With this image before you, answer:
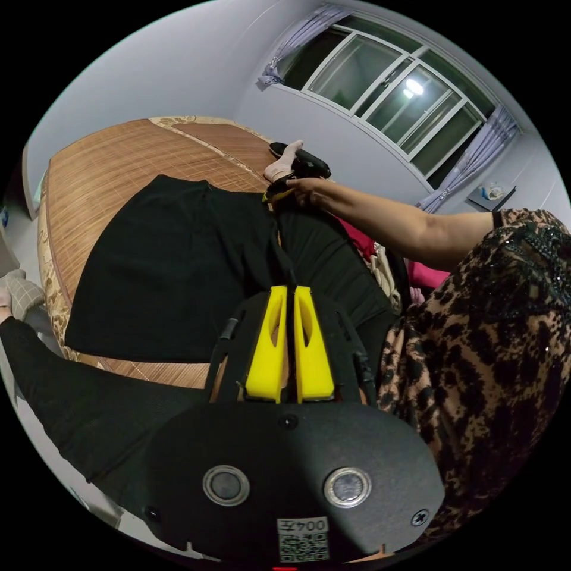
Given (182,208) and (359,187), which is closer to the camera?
(182,208)

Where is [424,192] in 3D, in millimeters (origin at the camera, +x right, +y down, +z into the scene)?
(2551, -1839, 2173)

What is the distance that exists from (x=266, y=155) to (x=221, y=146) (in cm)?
46.8

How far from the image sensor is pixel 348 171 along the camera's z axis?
2530mm

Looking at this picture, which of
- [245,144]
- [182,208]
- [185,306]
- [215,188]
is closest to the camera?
[185,306]

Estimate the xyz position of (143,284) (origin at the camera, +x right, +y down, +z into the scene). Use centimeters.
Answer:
(-42.4, -2.0, 38.1)

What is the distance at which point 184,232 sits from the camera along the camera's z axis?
1.731 feet

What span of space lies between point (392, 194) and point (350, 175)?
879 mm

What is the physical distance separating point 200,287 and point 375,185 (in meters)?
3.39

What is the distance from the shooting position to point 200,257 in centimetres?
51.9

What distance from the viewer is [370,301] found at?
1.568 ft

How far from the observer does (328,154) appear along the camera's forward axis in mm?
2466

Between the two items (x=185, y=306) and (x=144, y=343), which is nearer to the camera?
(x=144, y=343)

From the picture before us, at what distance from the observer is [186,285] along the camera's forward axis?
45.7cm

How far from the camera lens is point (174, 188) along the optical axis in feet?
1.93

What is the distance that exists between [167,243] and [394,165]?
3.55 m

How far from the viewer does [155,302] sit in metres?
0.39

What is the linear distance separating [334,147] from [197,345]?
357.7 cm

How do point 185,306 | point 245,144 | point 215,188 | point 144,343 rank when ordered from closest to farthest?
point 144,343
point 185,306
point 215,188
point 245,144

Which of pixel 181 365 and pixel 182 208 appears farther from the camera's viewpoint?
pixel 182 208

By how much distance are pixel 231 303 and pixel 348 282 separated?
372 mm

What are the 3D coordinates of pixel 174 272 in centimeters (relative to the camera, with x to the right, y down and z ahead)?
(-35.2, -5.7, 45.0)

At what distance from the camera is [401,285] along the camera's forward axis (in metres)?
0.70
